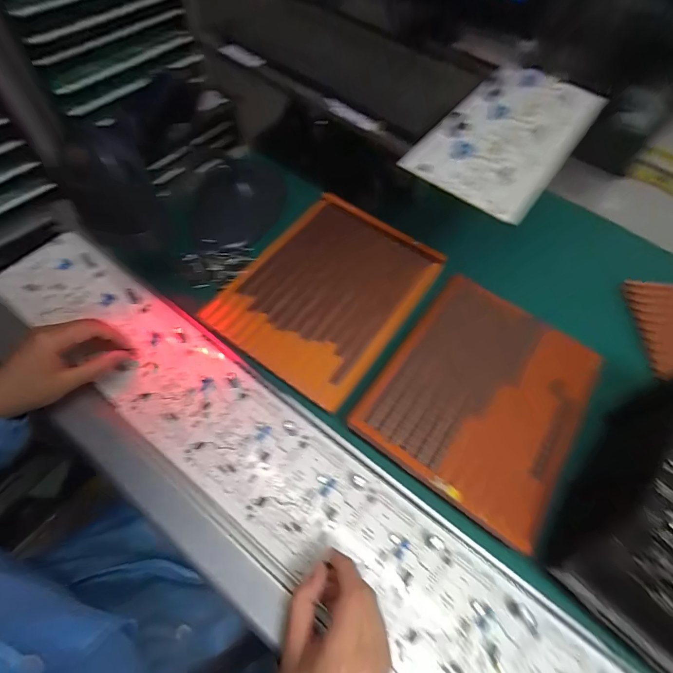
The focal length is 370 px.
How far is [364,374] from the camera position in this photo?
1.260 ft

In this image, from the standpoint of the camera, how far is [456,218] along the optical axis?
1.779ft

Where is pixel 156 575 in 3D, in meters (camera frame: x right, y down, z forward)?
(-0.197, 0.261, 0.403)

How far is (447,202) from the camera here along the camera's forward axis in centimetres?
51.7

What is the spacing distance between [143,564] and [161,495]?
12.2 cm

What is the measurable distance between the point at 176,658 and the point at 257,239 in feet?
1.49

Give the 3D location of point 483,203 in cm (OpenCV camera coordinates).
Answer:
(13.2, -11.9, 33.0)

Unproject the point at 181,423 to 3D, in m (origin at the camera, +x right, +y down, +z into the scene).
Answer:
(-0.162, 0.091, 0.386)

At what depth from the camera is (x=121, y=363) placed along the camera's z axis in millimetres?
405

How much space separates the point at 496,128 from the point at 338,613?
0.45 meters

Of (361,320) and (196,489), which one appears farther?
(361,320)

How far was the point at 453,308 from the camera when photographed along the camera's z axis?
427mm

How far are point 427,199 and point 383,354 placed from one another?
0.25 metres

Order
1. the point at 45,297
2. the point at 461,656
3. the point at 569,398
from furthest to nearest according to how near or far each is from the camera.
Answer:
the point at 45,297
the point at 569,398
the point at 461,656

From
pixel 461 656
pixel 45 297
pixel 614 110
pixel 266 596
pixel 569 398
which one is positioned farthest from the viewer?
pixel 614 110

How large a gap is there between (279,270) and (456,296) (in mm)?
210

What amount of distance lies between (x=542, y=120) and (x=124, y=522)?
693 millimetres

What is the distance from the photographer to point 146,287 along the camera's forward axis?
0.46m

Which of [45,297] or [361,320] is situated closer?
[361,320]

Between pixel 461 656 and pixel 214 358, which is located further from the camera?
pixel 214 358

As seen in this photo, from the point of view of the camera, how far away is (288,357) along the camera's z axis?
15.30 inches

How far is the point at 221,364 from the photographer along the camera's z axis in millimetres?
418

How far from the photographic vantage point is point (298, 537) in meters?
0.34
